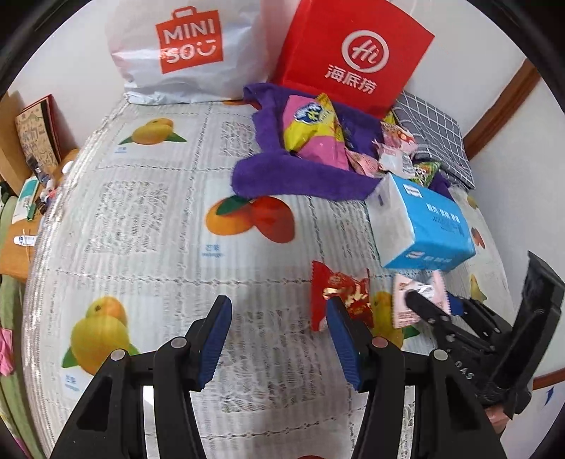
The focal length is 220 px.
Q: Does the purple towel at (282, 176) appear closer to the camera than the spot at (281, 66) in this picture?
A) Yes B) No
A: A)
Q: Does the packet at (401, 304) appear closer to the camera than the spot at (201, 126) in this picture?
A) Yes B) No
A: A)
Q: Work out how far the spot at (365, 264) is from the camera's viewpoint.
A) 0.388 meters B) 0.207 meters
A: B)
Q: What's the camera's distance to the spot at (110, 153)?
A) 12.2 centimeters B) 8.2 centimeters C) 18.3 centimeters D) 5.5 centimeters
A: C)
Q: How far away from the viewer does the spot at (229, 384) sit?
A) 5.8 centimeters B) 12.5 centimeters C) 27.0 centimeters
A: B)
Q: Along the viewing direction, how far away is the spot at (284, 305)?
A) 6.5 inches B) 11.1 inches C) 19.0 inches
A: A)
